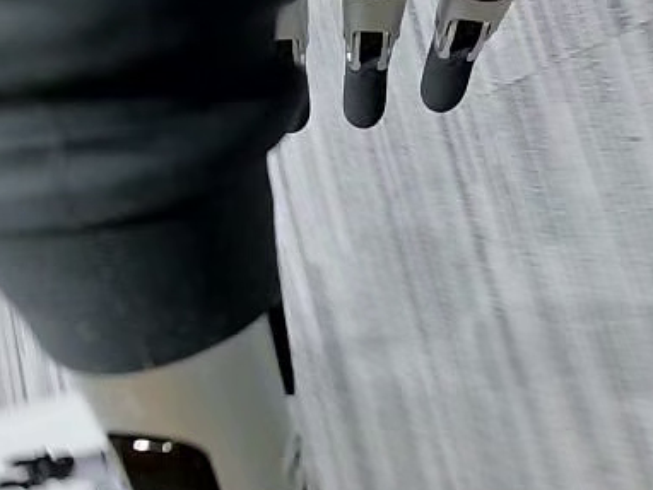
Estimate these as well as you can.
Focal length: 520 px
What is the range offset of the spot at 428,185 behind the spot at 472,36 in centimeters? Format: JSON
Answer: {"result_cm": 53.3}
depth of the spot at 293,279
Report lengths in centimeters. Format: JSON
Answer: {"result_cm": 84.4}
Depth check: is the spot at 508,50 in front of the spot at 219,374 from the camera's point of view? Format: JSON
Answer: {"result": false}
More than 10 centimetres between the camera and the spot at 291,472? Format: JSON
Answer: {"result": false}
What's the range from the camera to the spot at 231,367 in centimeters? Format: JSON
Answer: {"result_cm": 6.4}
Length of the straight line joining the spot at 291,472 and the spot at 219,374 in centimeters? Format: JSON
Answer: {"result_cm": 2.5}
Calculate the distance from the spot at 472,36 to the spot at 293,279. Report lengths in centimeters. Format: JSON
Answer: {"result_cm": 71.9}
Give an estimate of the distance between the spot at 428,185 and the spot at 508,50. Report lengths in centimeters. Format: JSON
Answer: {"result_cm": 18.9}
